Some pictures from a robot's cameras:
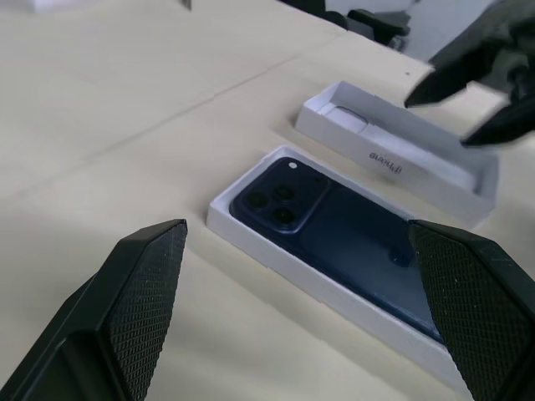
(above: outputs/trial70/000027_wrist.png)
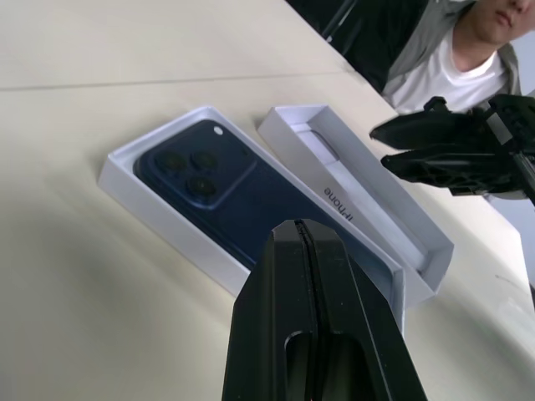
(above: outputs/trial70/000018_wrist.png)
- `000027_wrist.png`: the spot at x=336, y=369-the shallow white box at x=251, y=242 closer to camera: The spot at x=336, y=369
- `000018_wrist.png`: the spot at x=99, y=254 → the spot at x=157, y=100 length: 13.1 cm
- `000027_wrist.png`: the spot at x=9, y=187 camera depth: 19.4 cm
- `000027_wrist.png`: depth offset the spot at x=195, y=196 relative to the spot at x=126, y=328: 16.1 cm
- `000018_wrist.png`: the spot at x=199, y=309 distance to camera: 14.7 cm
